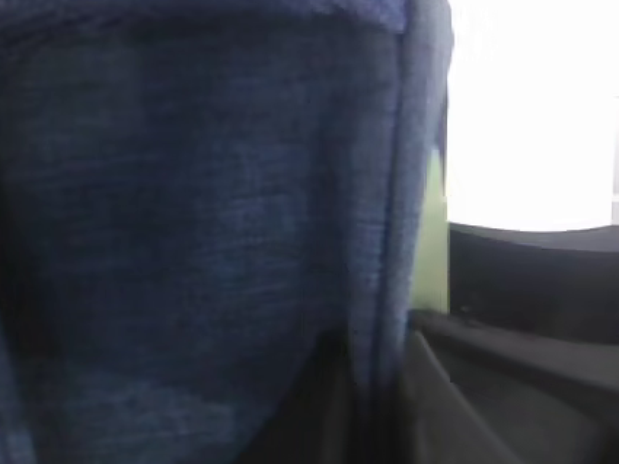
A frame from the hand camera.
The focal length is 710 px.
Along the camera's viewing axis, the point at (504, 58) is 21.7 inches out.
The distance from the camera to the point at (539, 82) exceeds that to the point at (409, 422) by 20.1 inches.
The estimated depth of the point at (271, 399) from the camera is 4.6 inches.
Measured from the camera, the farther of the point at (516, 24) and the point at (592, 96) is the point at (592, 96).
The point at (479, 3) is at a depth of 20.5 inches.
The point at (479, 3) lies at a distance from the point at (592, 96) of about 8.9 inches.
